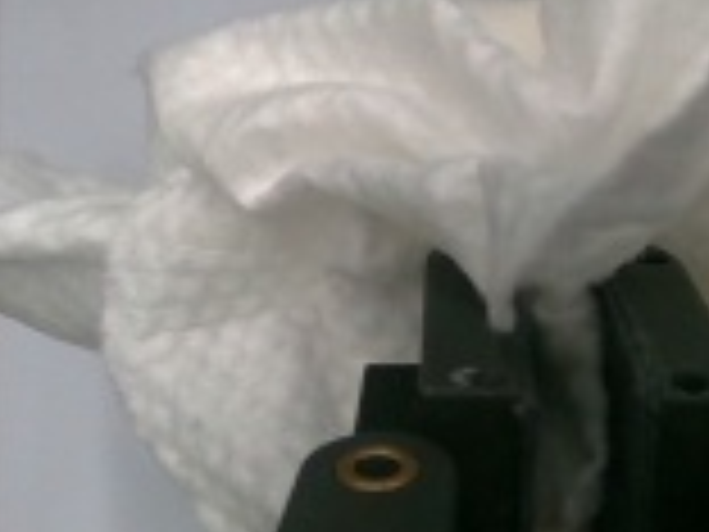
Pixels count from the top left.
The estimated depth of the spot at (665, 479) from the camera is 7.4 cm.
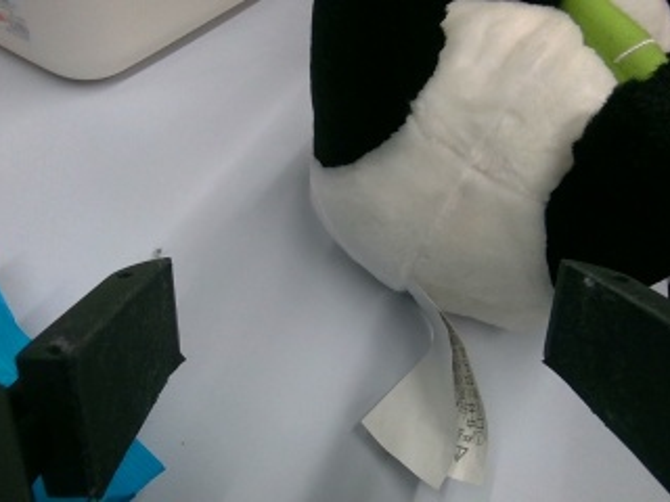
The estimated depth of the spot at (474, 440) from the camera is 17.2 cm.
